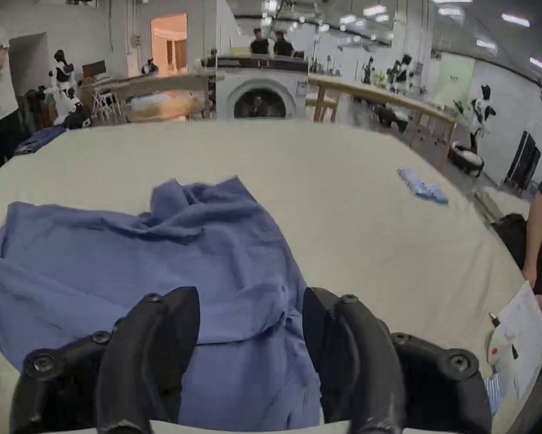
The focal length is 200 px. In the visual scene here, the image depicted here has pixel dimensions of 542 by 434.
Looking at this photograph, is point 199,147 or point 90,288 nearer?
point 90,288

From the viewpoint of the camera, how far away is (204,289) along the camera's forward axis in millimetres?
223

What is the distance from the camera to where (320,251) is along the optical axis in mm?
292

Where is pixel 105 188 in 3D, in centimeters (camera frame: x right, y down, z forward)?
(-35.9, -5.6, 34.2)

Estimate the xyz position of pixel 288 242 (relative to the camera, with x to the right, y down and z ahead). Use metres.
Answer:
(0.025, 0.037, 0.300)

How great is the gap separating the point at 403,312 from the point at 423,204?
0.323 m

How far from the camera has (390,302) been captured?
0.234 m

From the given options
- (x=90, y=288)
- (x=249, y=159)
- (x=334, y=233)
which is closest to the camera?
(x=90, y=288)

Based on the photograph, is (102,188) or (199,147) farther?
(199,147)

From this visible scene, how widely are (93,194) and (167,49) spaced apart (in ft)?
22.418

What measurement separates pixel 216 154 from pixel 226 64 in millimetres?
893

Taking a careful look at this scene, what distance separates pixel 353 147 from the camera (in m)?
0.639

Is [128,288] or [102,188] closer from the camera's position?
[128,288]

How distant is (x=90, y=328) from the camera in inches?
5.86

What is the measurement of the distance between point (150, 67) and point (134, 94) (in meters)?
2.137

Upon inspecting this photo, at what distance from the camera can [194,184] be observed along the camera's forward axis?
31.9 cm

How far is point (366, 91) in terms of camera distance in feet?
3.683

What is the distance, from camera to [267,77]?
1.049 meters

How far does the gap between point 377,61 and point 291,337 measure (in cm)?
753.5

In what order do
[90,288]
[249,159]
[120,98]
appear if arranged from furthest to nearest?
[120,98]
[249,159]
[90,288]

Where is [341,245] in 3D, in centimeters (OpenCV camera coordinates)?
(10.9, 4.5, 30.4)

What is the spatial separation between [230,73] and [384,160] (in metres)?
1.003

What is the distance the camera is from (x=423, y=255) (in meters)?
0.299
